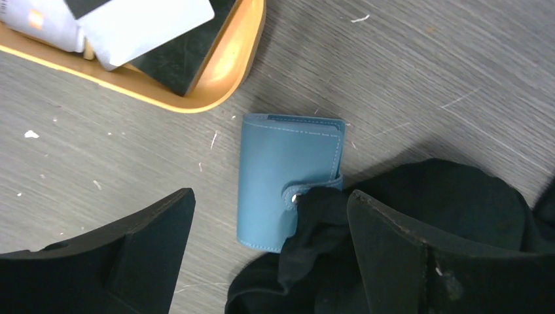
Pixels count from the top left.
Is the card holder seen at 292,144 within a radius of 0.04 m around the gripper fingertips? No
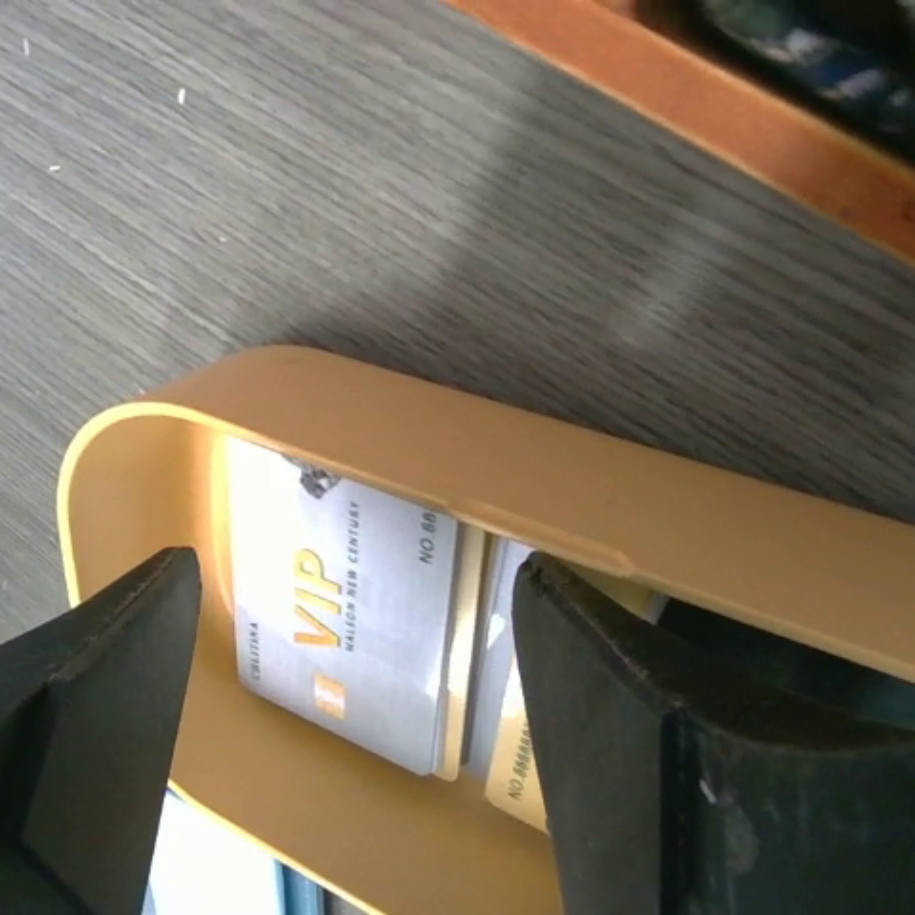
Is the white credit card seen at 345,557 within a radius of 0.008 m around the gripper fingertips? No
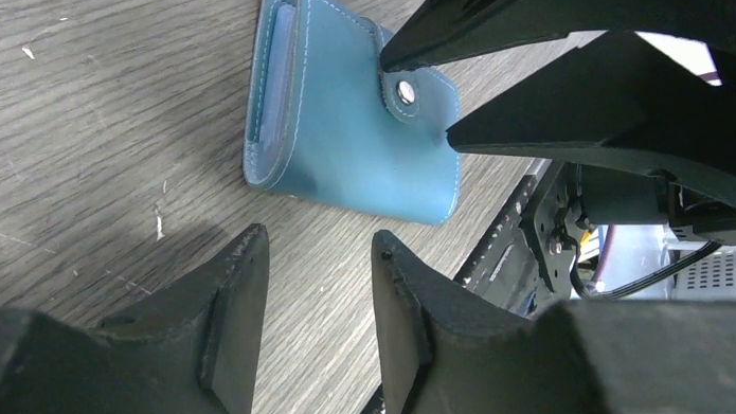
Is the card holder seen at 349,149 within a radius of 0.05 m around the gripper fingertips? Yes
